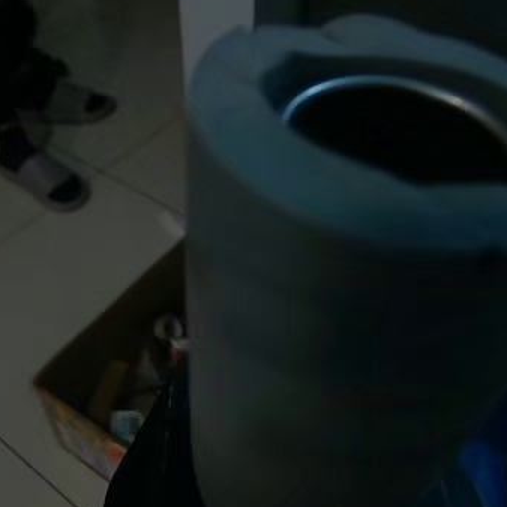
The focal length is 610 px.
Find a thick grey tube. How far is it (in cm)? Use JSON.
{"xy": [372, 300], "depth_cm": 4.2}
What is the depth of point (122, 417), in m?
0.921
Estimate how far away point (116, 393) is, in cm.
95.1
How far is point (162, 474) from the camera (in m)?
0.069
